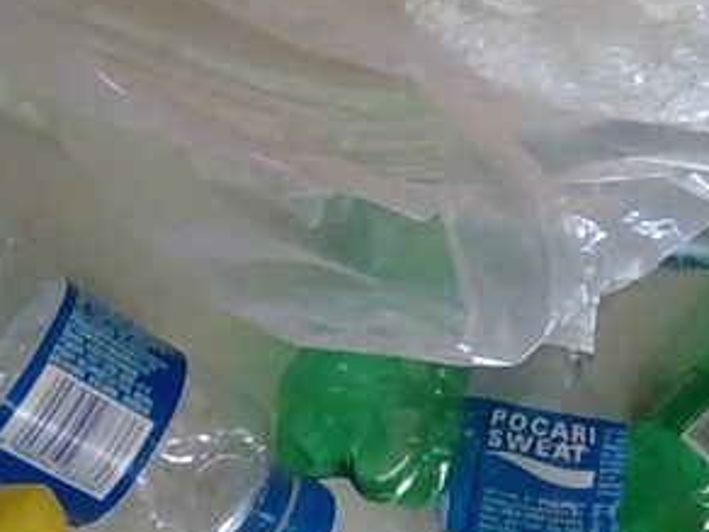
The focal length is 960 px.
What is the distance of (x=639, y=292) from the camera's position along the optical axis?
0.40m

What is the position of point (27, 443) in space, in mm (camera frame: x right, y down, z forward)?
(-83, 44, 252)

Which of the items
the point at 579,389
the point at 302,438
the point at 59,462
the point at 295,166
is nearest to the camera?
the point at 295,166

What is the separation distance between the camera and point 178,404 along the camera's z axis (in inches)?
10.68

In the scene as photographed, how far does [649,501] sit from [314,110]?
303 mm

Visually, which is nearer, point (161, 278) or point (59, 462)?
point (59, 462)

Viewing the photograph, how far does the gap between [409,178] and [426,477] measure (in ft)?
0.68

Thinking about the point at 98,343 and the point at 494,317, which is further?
the point at 98,343

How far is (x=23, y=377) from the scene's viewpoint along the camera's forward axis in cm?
24.9

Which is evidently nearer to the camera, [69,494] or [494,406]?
[69,494]

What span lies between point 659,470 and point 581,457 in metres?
0.07

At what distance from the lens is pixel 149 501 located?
26.8cm

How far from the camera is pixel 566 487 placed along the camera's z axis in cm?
31.1

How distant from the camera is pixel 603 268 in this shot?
4.94 inches

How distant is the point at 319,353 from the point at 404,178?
201 millimetres

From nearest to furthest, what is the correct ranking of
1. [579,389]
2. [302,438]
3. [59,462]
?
1. [59,462]
2. [302,438]
3. [579,389]

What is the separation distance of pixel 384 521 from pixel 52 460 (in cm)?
13.9

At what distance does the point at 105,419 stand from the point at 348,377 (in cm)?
7.5

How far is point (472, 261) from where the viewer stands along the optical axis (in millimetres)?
112

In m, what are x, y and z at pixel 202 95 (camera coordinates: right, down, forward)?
(-0.016, -0.018, 0.100)

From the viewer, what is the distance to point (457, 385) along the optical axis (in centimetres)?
31.0

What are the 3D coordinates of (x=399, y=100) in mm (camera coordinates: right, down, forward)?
(5, -18, 100)

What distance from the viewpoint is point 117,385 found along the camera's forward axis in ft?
0.86
